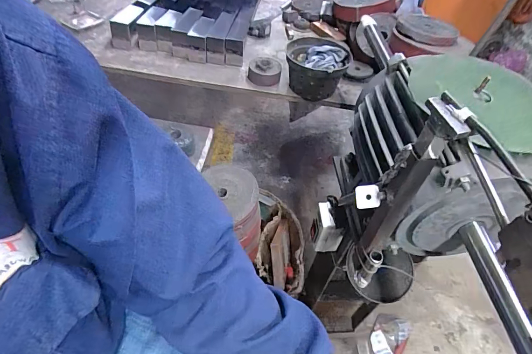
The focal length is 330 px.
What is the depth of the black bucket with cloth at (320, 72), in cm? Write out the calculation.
Endpoints: (286, 60), (351, 60)
Actual size ≈ 18.5 cm
Size in pixels = 351 − 286 = 65 px
Distance = focal length × actual size ÷ size in pixels = 330 × 18.5 ÷ 65 = 93.9 cm
